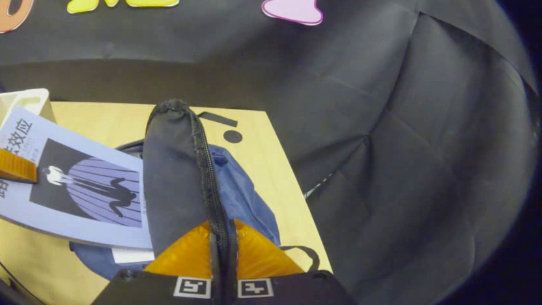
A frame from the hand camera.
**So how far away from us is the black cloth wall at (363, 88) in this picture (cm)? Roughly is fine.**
68 cm

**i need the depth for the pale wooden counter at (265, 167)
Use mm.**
577 mm

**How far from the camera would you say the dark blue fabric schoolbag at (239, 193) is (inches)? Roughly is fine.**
16 in

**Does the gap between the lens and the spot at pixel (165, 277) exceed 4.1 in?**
no

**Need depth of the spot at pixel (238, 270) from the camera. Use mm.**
83 mm

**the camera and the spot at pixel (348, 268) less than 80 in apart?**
yes

